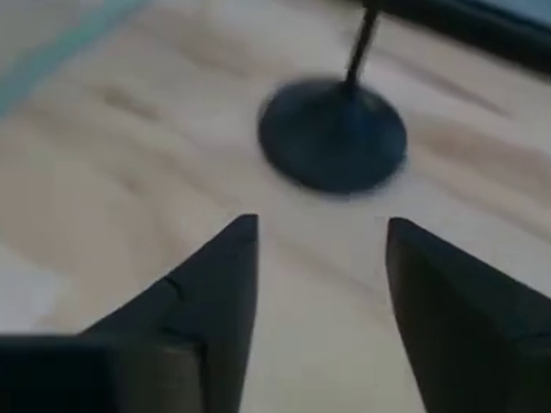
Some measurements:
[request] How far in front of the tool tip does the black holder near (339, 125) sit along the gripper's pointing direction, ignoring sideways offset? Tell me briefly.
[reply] 0.114 m in the pointing direction.
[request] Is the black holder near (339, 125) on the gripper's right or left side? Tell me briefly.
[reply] Hmm, right.
